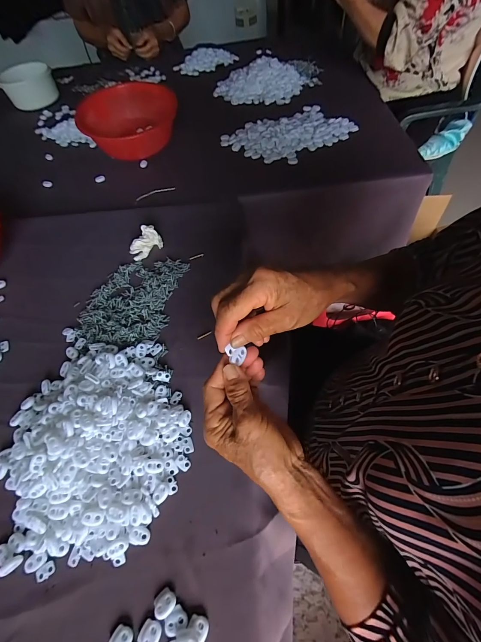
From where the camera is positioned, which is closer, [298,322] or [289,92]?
[298,322]

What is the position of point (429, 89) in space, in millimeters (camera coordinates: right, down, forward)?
(493, -603, 764)

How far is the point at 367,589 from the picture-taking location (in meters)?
0.226

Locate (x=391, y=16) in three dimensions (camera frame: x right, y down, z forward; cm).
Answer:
(34.1, -68.5, 66.0)

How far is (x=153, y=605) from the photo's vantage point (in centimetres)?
28.9

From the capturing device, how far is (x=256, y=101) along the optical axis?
83.9 cm

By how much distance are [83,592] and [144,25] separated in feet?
5.220

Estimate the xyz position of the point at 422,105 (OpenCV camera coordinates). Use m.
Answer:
(0.481, -0.569, 0.775)

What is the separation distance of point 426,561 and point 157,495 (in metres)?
0.260

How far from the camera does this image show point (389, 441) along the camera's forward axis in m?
0.212

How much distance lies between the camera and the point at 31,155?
0.836 m

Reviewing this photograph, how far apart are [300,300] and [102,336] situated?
0.323m

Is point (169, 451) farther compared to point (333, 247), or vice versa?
point (333, 247)

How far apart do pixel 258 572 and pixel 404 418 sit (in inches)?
9.03

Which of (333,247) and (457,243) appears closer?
(457,243)

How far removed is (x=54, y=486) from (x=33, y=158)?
0.912 meters

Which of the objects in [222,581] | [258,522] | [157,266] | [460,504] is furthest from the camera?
[157,266]

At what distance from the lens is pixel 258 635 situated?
0.899 feet

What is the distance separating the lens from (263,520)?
12.80 inches

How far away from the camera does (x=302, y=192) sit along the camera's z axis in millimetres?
619

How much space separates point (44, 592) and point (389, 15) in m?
1.159

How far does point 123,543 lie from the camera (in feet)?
1.014

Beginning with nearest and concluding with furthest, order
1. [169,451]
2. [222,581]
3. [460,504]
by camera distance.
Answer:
[460,504]
[222,581]
[169,451]
